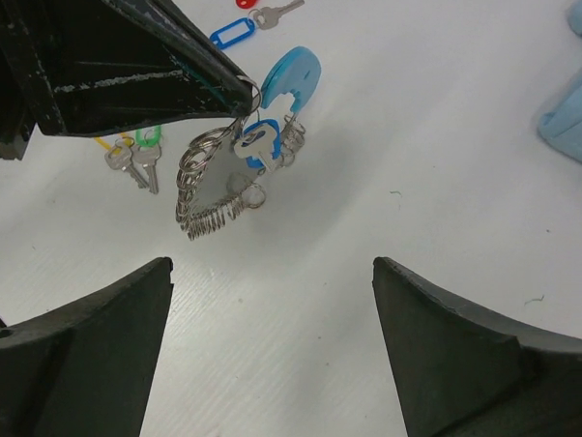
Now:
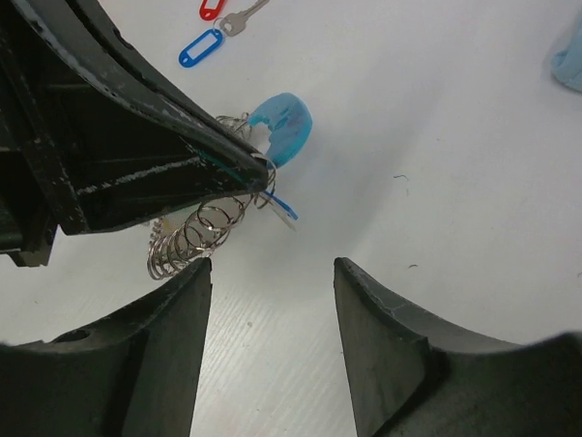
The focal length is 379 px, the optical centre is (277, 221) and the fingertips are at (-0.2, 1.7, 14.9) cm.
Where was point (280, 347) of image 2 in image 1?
[265, 325]
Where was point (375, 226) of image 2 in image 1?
[366, 231]
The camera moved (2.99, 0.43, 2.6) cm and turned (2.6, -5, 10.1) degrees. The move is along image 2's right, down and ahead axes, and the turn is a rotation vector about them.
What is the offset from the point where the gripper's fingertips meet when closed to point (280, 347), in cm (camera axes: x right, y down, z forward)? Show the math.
Match in image 1: (265, 325)
Lens distortion: small
With the camera's turn undone = (265, 325) rotated by (-2.6, 5, -10.1) degrees = (318, 342)
Parallax in x = 318 - 280 = 38 px
Pixels from centre = 318 - 277 = 41 px
Depth = (focal length * move right - pixels from centre * move ahead) / parallax = (379 * 2.99 - 41 * 2.6) / 38 = (1133.21 - 106.6) / 38 = 1026.61 / 38 = 27.0 cm
Right of the camera = (x - centre x) * depth / focal length = (280 - 277) * 27.0 / 379 = 0.2 cm
Down from the camera = (y - centre y) * depth / focal length = (347 - 221) * 27.0 / 379 = 9.0 cm
From the fingertips = (right, down, depth) - fingertips = (0.2, 9.0, 27.0) - (-0.2, 1.7, 14.9) = (0.4, 7.3, 12.1) cm
Between the fingers? no
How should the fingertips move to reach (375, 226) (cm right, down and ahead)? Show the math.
Match in image 1: (366, 231)
Lens distortion: small
With the camera's turn undone = (366, 231) rotated by (-2.6, 5, -10.1) degrees = (404, 229)
Parallax in x = 404 - 375 = 29 px
Pixels from centre = 404 - 277 = 127 px
Depth = (focal length * move right - pixels from centre * move ahead) / parallax = (379 * 2.99 - 127 * 2.6) / 29 = (1133.21 - 330.2) / 29 = 803.01 / 29 = 27.7 cm
Right of the camera = (x - centre x) * depth / focal length = (375 - 277) * 27.7 / 379 = 7.2 cm
Down from the camera = (y - centre y) * depth / focal length = (226 - 221) * 27.7 / 379 = 0.4 cm
From the fingertips = (right, down, depth) - fingertips = (7.2, 0.4, 27.7) - (-0.2, 1.7, 14.9) = (7.4, -1.3, 12.8) cm
Between the fingers? no
